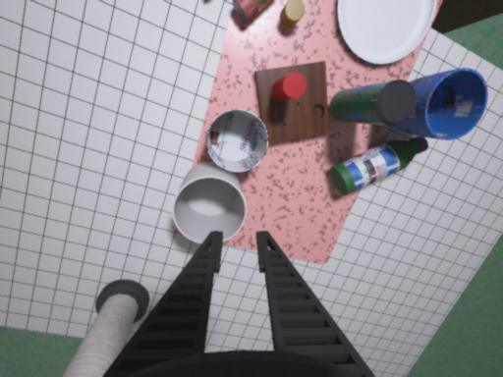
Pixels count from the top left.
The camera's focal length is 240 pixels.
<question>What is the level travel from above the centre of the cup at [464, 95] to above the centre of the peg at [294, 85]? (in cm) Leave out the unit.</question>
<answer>20.5</answer>
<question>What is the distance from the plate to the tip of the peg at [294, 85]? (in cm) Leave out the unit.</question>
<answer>7.0</answer>
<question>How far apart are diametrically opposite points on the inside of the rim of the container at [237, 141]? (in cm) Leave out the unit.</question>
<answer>8.4</answer>
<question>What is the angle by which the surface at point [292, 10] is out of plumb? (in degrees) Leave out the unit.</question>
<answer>89</answer>
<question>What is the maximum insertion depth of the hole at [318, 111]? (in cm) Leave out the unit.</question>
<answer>0.8</answer>
